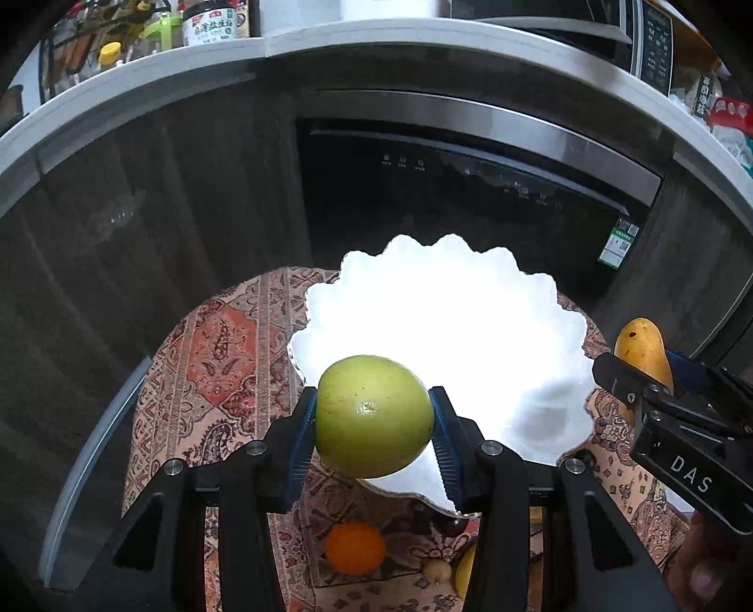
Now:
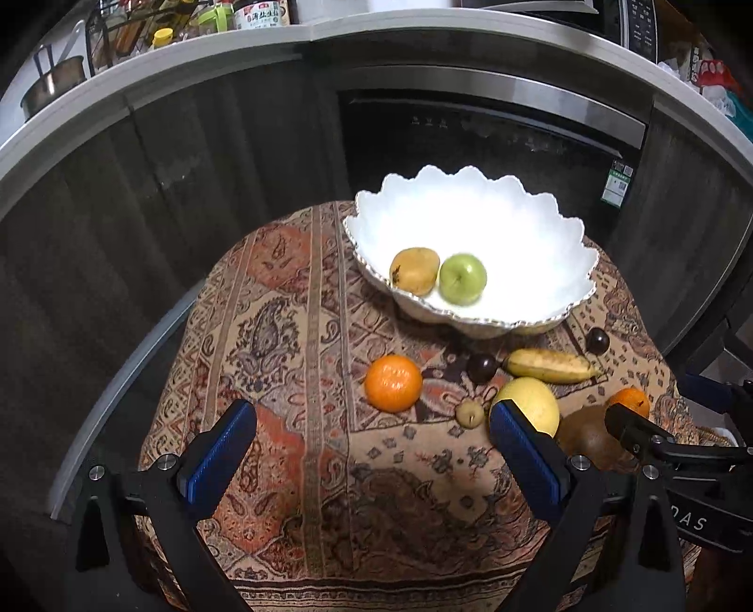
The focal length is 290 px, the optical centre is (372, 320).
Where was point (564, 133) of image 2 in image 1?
[562, 183]
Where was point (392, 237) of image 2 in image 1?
[352, 345]
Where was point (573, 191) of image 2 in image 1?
[567, 250]
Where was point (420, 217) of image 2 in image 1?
[387, 308]
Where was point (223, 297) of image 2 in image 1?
[165, 408]
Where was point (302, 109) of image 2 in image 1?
[253, 143]
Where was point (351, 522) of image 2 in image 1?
out of view
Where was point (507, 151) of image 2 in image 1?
[495, 203]
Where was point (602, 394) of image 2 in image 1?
hidden
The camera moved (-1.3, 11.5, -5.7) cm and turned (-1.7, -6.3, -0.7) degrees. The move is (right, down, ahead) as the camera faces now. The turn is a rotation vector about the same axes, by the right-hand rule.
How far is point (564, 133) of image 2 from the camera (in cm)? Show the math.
Same point in image 1: (562, 183)
Lens distortion: too large to triangulate
Estimated depth ≈ 32.5 cm
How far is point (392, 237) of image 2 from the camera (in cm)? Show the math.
Same point in image 1: (352, 345)
Lens distortion: small
Corrected for the turn = (352, 345) rotated by (1.7, 6.3, 0.7) degrees = (384, 336)
Shift in y = 336 - 237 = 99 px
Pixels from centre = 336 - 320 = 16 px
Depth = (focal length * move down - pixels from centre * move ahead) / shift = (290 * 11.5 - 16 * (-5.7)) / 99 = (3335 - (-91.2)) / 99 = 3426.2 / 99 = 34.6 cm
